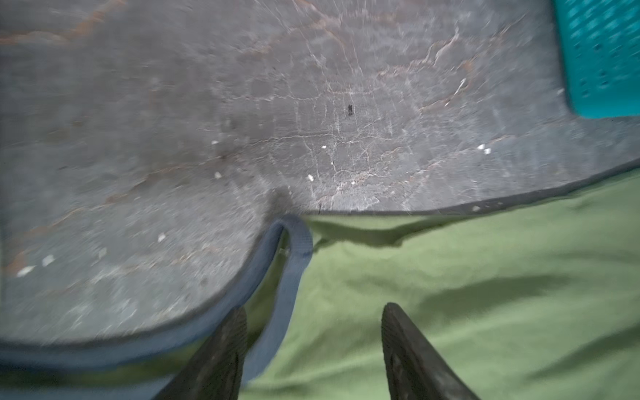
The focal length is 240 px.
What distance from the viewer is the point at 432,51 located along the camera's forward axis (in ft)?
0.76

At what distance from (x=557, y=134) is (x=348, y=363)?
29.2 cm

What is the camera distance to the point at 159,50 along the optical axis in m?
0.19

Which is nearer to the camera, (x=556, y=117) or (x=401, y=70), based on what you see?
(x=401, y=70)

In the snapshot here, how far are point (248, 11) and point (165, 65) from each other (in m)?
0.08

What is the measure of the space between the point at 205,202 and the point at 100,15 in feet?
0.54

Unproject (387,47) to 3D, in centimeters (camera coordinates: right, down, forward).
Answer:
(6.4, -13.5, 22.5)

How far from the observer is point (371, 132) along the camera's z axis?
217 mm

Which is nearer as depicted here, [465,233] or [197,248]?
[197,248]

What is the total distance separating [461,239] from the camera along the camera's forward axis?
22.7 centimetres

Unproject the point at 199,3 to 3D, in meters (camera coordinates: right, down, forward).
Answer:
(-0.103, -0.156, 0.196)

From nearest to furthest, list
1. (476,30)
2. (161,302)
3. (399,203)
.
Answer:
(161,302) < (399,203) < (476,30)

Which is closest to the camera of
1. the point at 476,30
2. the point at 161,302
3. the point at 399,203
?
the point at 161,302

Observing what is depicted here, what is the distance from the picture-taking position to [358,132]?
0.21m

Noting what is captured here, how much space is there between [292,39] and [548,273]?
31.3 centimetres

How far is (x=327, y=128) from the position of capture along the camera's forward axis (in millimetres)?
210

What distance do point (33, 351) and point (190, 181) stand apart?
14.6cm

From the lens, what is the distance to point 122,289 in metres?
0.18

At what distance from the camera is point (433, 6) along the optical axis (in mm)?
236

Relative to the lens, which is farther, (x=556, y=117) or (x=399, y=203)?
(x=556, y=117)

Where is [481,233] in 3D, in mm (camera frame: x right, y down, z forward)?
(148, 28, 231)

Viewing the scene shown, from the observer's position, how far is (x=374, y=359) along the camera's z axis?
0.21 m

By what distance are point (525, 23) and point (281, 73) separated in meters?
0.26
